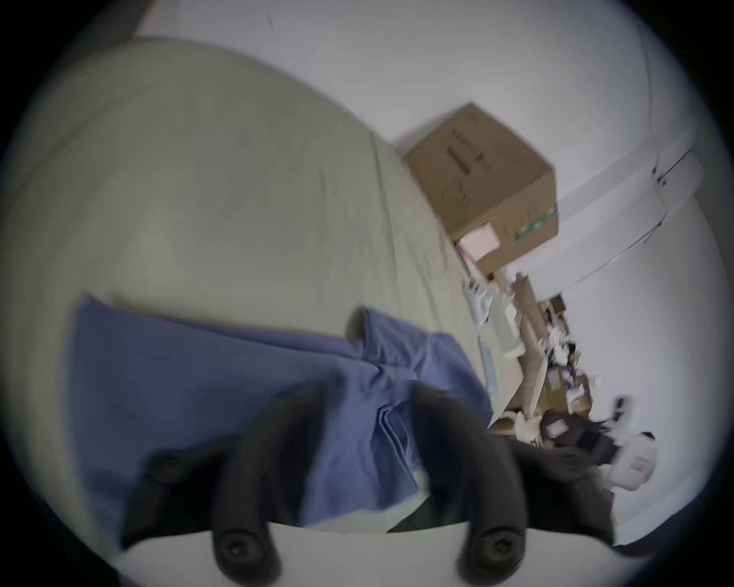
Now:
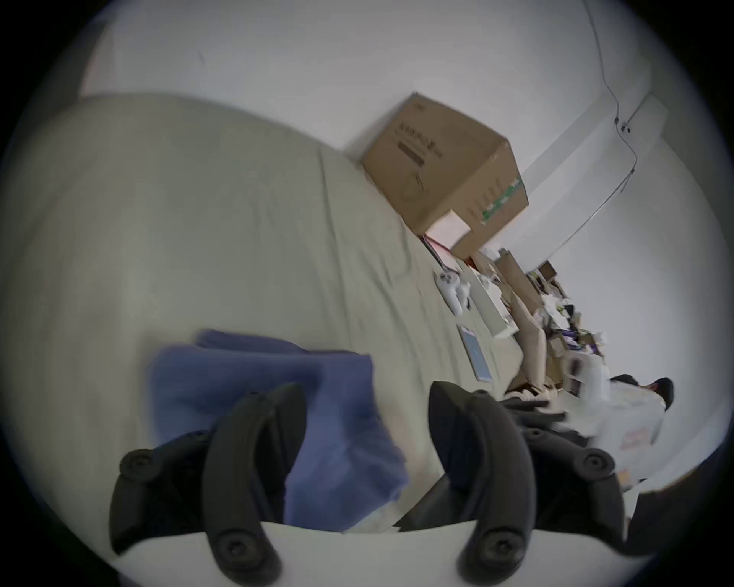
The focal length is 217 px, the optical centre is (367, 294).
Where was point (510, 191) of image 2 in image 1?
[545, 217]
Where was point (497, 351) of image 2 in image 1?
[503, 369]
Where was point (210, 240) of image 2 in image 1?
[278, 190]
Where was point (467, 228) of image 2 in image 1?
[496, 245]
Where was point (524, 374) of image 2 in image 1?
[518, 398]
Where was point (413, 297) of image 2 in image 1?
[447, 296]
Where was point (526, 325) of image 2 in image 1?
[533, 350]
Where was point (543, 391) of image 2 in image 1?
[532, 418]
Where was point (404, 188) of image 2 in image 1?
[446, 193]
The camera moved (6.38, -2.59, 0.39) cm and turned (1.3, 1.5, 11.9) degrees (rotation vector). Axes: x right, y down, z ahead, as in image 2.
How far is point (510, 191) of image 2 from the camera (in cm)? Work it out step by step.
Match in image 1: (545, 217)
Lens distortion: too large to triangulate
Estimated depth: about 72.6 cm
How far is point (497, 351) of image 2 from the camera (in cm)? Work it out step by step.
Match in image 1: (503, 369)
Lens distortion: too large to triangulate
Estimated depth: about 60.1 cm
